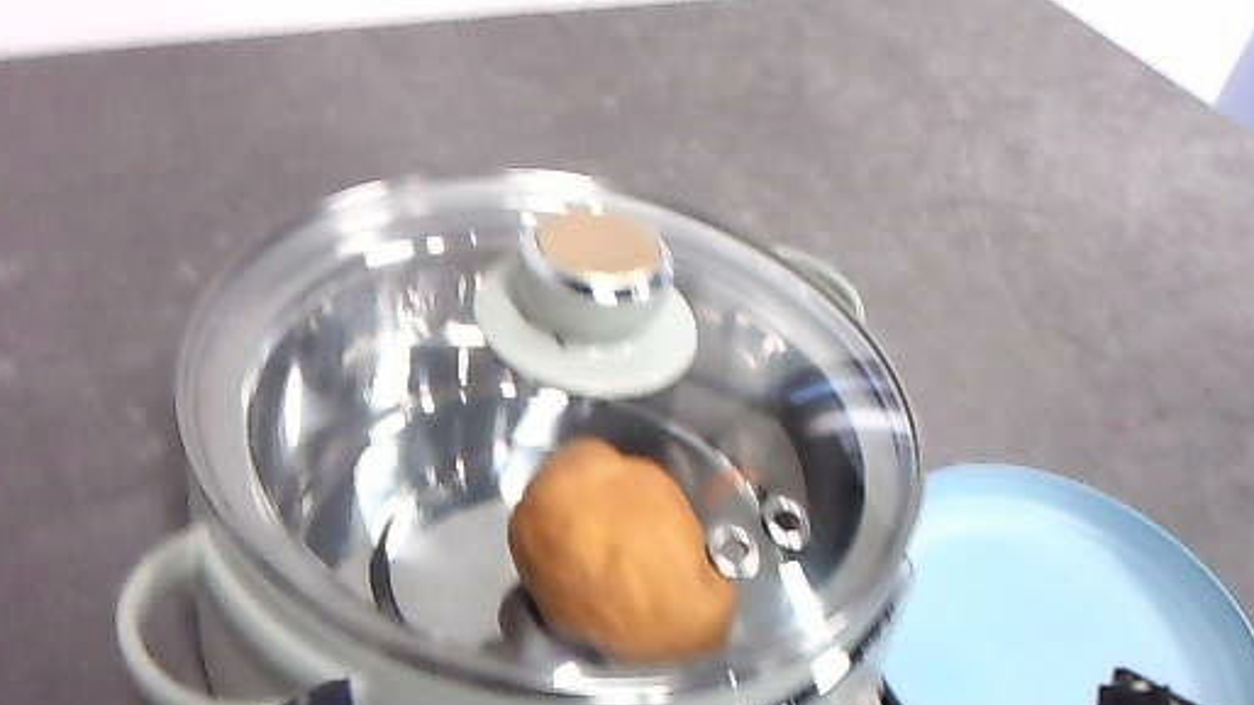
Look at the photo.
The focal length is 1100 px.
Q: What's the 3D distance the rounded knob @ (x=596, y=289) to the orange-brown potato @ (x=606, y=535)?
A: About 9.8 cm.
Q: Could you tell me whether the rounded knob @ (x=596, y=289) would fit into a gap 9 cm wide? True or false?
A: True.
Q: the orange-brown potato or the rounded knob @ (x=596, y=289) nearer to camera
A: The rounded knob.
